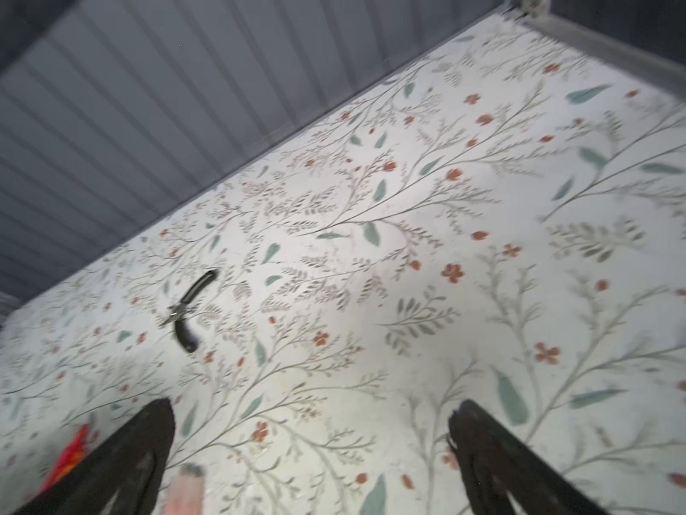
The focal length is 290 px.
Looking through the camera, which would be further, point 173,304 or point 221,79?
point 221,79

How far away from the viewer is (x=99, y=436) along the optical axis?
31.5 cm

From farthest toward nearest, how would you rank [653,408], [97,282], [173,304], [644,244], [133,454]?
1. [97,282]
2. [173,304]
3. [644,244]
4. [653,408]
5. [133,454]

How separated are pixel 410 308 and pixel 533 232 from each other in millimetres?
111

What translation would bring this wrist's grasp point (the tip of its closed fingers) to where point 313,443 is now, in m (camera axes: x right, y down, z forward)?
(-0.014, 0.087, 0.133)

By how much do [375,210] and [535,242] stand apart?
14.5 cm

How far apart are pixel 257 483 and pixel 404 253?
220 millimetres

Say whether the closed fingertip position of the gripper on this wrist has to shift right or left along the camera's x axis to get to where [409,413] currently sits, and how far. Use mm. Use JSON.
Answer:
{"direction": "right", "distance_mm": 57}

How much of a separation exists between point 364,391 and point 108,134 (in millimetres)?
537

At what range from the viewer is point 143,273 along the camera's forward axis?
45.3cm

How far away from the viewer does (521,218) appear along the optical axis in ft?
0.83

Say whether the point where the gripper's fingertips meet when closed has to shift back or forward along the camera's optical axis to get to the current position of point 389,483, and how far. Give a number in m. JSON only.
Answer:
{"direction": "forward", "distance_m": 0.104}

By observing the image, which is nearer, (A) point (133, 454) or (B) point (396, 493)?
(A) point (133, 454)

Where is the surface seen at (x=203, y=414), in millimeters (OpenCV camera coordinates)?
(-140, 146, 277)

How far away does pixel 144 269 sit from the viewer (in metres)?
0.46

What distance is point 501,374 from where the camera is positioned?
0.677 ft

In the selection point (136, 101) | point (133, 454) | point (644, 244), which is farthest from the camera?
point (136, 101)

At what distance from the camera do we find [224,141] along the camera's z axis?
1.617 ft

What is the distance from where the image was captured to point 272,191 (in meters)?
0.42

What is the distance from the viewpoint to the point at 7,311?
622 mm

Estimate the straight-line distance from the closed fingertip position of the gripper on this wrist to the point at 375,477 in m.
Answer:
0.14

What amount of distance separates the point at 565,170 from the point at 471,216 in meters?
0.08

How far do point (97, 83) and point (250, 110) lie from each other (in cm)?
22.1

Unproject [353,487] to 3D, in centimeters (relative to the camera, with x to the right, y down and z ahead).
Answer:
(0.6, 14.9, 20.4)

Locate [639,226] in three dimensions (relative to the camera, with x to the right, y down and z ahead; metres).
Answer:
(0.202, -0.020, 0.220)

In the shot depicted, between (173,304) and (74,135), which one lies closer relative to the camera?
(173,304)

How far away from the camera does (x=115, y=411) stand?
1.068 feet
